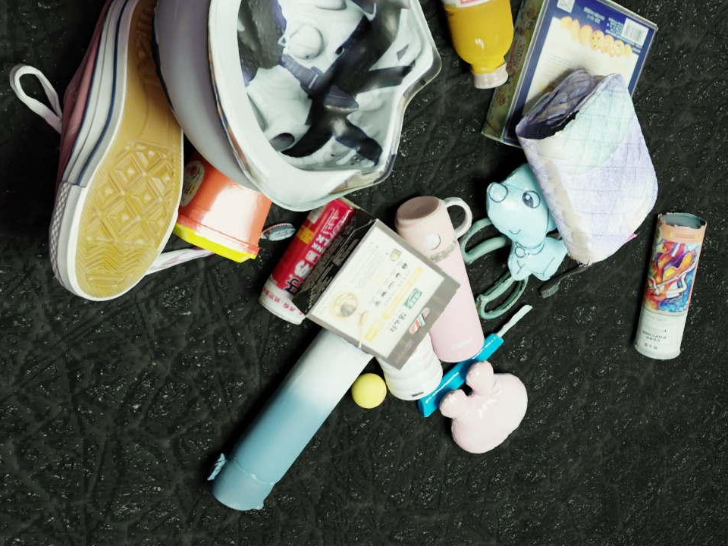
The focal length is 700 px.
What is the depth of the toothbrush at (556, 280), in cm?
97.0
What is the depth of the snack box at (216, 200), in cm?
60.8
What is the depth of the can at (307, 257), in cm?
69.8
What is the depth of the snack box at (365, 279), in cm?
69.0
